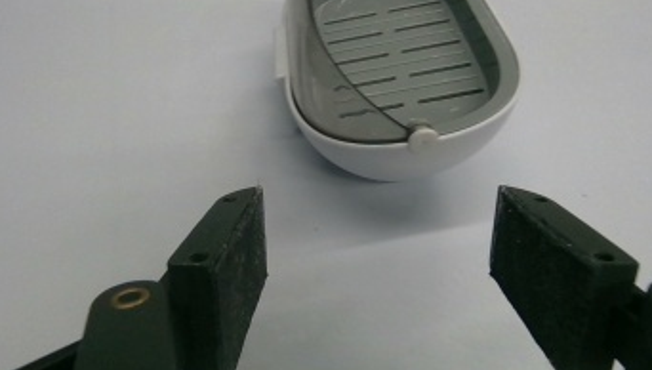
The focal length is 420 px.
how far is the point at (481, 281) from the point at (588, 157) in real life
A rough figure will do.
11 centimetres
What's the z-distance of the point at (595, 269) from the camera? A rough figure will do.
7 centimetres
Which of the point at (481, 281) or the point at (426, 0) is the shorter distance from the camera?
the point at (481, 281)
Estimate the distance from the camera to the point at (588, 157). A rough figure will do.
21 centimetres
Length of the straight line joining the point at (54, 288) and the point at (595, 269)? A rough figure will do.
15 centimetres
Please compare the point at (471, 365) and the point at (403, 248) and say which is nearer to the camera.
the point at (471, 365)
